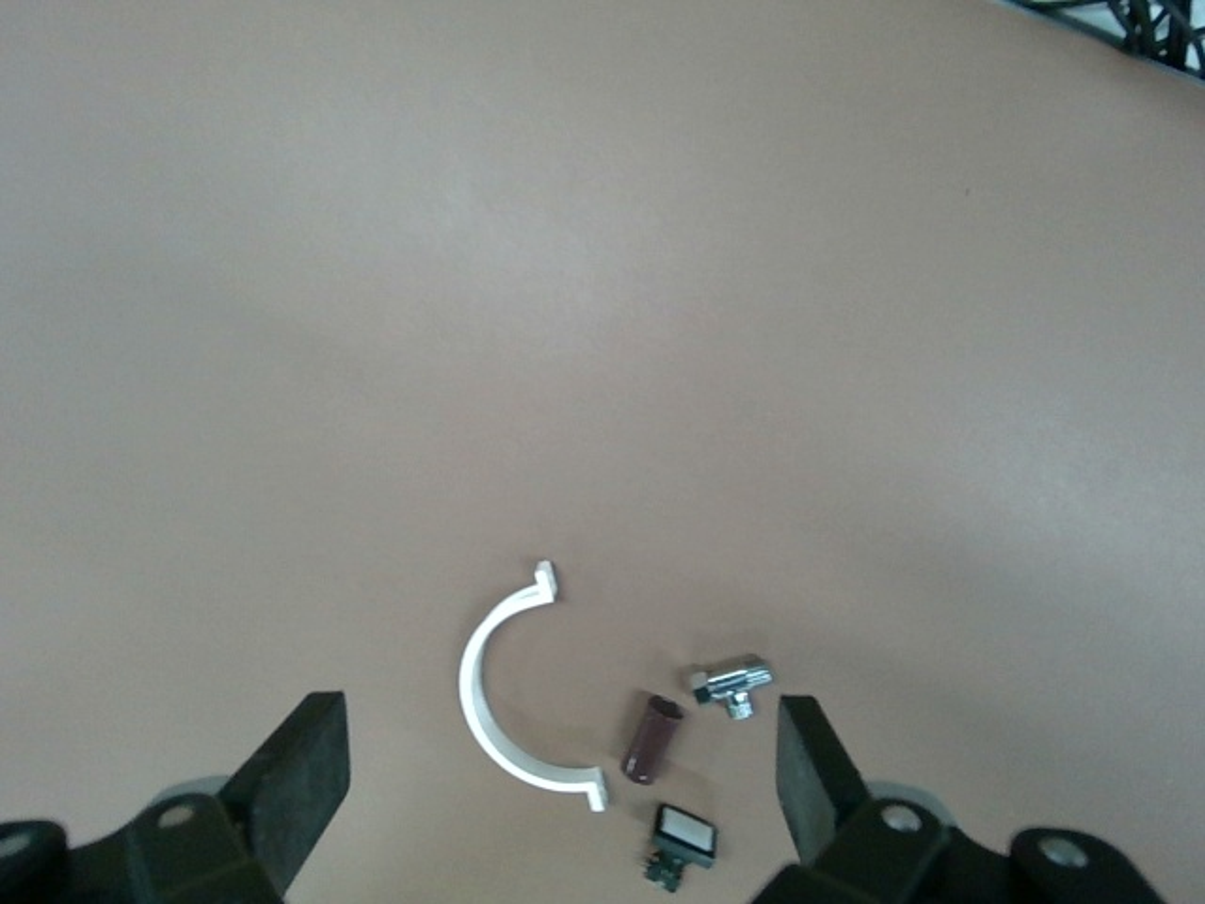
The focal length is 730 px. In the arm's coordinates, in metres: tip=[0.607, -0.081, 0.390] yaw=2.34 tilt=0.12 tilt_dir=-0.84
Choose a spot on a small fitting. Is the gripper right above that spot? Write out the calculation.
Small fitting: pixel (725, 682)
Where the gripper would land: (659, 497)
Offset right in the picture ≈ 0.048 m
Offset up in the picture ≈ -0.139 m
Picture right, in the arm's axes = (cos(yaw), sin(yaw)) = (cos(2.34), sin(2.34)) = (-0.696, 0.718)
Picture up, in the arm's axes = (-sin(yaw), cos(yaw)) = (-0.718, -0.696)
Move = offset right × picture right + offset up × picture up = 0.048 × (-0.696, 0.718) + (-0.139) × (-0.718, -0.696) = (0.066, 0.131) m
New position = tip + move = (0.607, -0.081) + (0.066, 0.131) = (0.673, 0.050) m
Length of the move = √(0.066² + 0.131²) = 0.147 m
Lined up (within 0.02 m)? 0.147 ≥ 0.02, so no
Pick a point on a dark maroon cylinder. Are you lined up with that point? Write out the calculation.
Dark maroon cylinder: pixel (663, 714)
Where the gripper would land: (659, 497)
Offset right in the picture ≈ 0.001 m
Offset up in the picture ≈ -0.163 m
Picture right, in the arm's axes = (cos(yaw), sin(yaw)) = (cos(2.34), sin(2.34)) = (-0.696, 0.718)
Picture up, in the arm's axes = (-sin(yaw), cos(yaw)) = (-0.718, -0.696)
Move = offset right × picture right + offset up × picture up = 0.001 × (-0.696, 0.718) + (-0.163) × (-0.718, -0.696) = (0.116, 0.114) m
New position = tip + move = (0.607, -0.081) + (0.116, 0.114) = (0.723, 0.033) m
Length of the move = √(0.116² + 0.114²) = 0.163 m
Lined up (within 0.02 m)? 0.163 ≥ 0.02, so no
